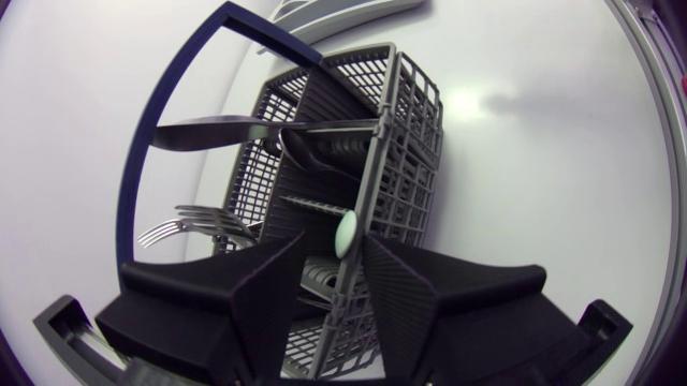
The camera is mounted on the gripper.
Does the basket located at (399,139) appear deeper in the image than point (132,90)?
No.

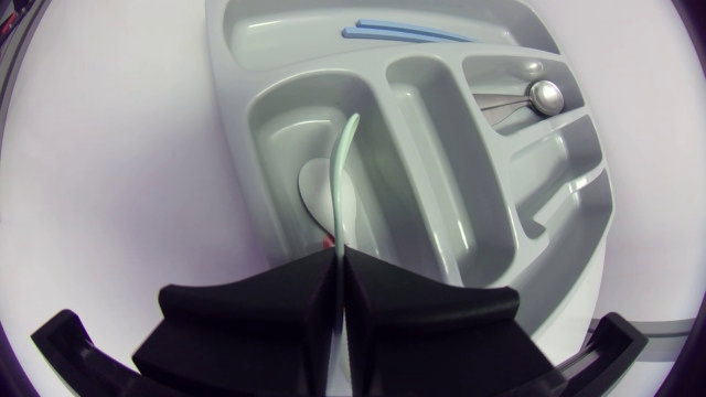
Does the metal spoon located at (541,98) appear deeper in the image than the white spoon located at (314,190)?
Yes.

